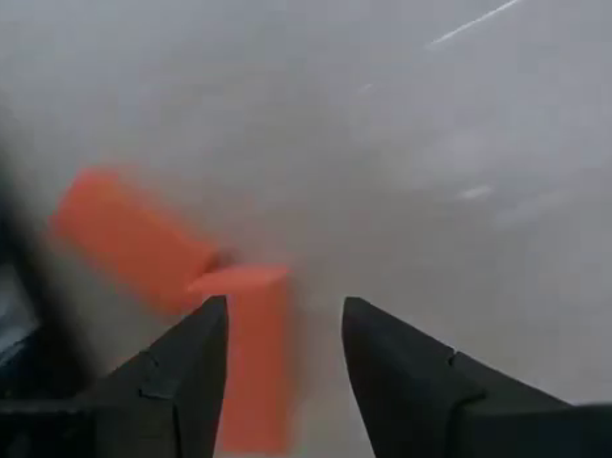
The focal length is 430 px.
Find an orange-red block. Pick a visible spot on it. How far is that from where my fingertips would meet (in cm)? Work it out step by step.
Where the fingertips would meet: pixel (287, 314), depth ≈ 11.0 cm
Orange-red block: pixel (143, 247), depth ≈ 16.2 cm
Forward = object depth - fingertip depth = 16.2 - 11.0 = 5.2 cm
Right of the fingertips ≈ -5.0 cm
Down from the fingertips ≈ -1.6 cm
Straight-line distance = √(forward² + right² + down²) = √(5.2² + (-5.0)² + (-1.6)²) = 7.4 cm
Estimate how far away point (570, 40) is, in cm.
14.5
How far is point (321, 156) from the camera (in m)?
0.164
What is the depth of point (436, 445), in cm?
6.3
